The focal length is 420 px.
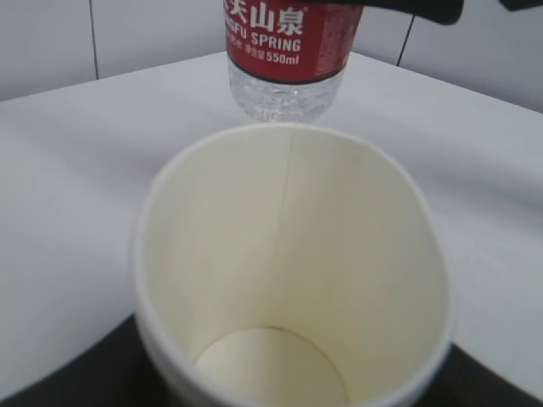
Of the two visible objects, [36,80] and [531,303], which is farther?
[36,80]

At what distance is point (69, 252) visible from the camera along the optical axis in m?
0.221

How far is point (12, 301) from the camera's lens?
19.1 cm

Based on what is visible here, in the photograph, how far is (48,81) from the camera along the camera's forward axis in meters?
0.379

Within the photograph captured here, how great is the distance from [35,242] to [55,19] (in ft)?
0.751

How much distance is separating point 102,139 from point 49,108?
6.8 centimetres

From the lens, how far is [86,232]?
9.23 inches

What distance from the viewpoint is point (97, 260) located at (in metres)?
0.219

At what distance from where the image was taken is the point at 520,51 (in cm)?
52.4

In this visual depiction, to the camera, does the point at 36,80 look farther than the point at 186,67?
No

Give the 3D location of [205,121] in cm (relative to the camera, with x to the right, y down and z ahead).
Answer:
(-5.9, -6.1, 37.2)

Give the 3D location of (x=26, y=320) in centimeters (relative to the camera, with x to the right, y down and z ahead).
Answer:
(-10.7, 5.7, 18.4)

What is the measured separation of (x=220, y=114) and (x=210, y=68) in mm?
124

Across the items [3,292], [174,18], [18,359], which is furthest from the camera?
[174,18]

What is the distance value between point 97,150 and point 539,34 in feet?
1.697

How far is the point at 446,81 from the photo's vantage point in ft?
1.949

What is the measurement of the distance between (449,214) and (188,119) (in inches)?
8.98

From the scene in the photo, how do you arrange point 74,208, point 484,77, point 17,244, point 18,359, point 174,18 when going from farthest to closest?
point 484,77, point 174,18, point 74,208, point 17,244, point 18,359

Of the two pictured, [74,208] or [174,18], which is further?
[174,18]

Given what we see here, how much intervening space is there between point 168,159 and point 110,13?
188mm

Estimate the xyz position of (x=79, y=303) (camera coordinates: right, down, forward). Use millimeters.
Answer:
(-89, 53, 195)

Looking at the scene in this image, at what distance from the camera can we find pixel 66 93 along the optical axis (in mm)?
376

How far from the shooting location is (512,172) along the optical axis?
0.381 meters
